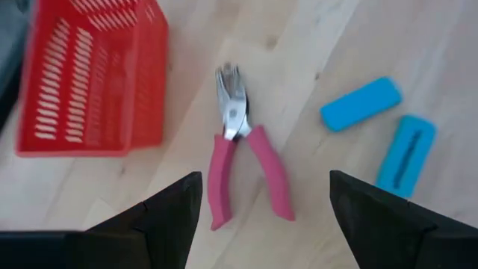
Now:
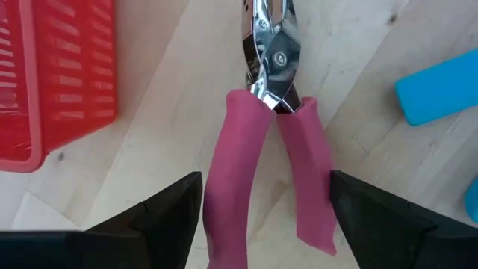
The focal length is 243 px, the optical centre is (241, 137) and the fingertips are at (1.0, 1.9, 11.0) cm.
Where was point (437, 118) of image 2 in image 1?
[351, 125]
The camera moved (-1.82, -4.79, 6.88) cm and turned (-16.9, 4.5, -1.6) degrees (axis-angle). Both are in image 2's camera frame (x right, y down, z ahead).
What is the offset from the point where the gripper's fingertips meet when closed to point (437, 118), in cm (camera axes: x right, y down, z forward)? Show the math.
Same point in image 1: (351, 125)
Lens distortion: small
Without the rotation = (351, 125) rotated by (16.9, -4.5, 1.6) degrees = (336, 55)
Disparity in x = 336 - 437 = -101 px
Pixels from centre = 336 - 241 = 95 px
Depth = (focal length * move right - pixels from centre * move ahead) / disparity = (243 * (-1.82) - 95 * 6.88) / (-101) = (-442.26 - 653.6) / (-101) = -1095.86 / (-101) = 10.9 cm
Right of the camera = (x - centre x) * depth / focal length = (437 - 241) * 10.9 / 243 = 8.8 cm
Down from the camera = (y - centre y) * depth / focal length = (118 - 137) * 10.9 / 243 = -0.9 cm
From the fingertips = (right, down, depth) - fingertips = (8.8, -0.9, 10.9) - (1.0, 1.9, 11.0) = (7.8, -2.8, -0.1) cm
Is that point where the fingertips would close? no
